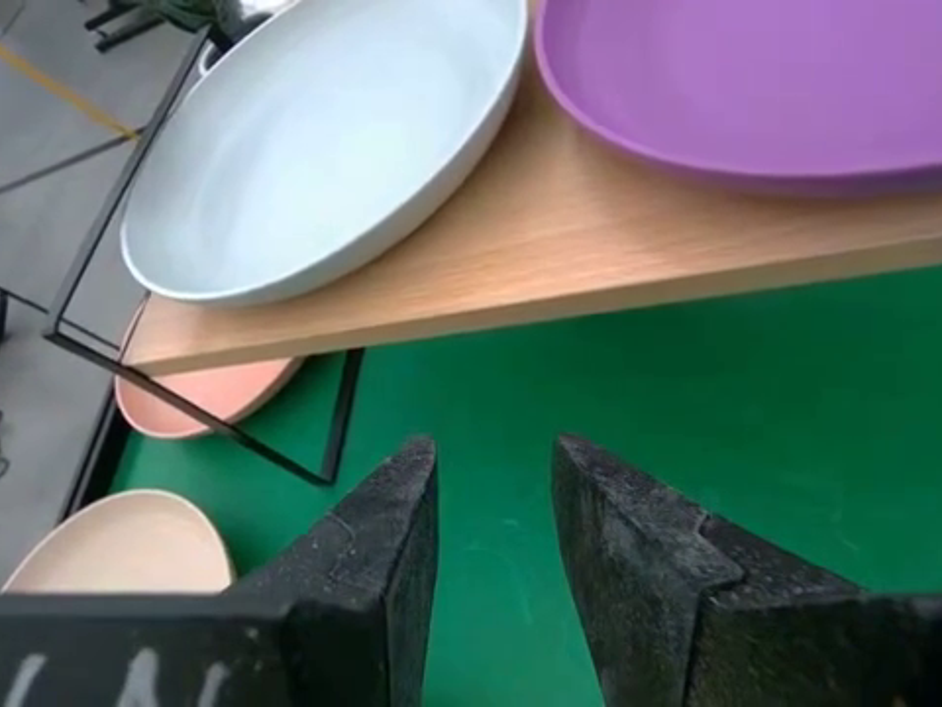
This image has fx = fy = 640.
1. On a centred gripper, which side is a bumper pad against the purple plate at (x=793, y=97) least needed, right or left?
left
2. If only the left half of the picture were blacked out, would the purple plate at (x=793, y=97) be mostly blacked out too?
no
